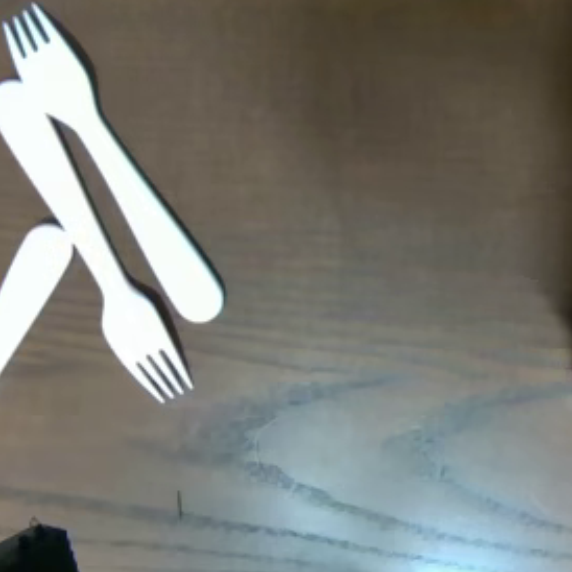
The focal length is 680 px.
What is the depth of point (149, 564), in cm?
32.7
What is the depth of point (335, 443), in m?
0.32
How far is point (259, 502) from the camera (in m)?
0.32
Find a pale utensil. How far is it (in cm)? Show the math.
Location: (51, 69)
Edge pixels: (14, 16), (213, 315)
Apparent size = sqrt((213 - 14)^2 + (315 - 16)^2) = 359 px
True size ≈ 16.0 cm
Distance from the camera = focal length * true size / apparent size = 680 * 16.0 / 359 = 30.3 cm
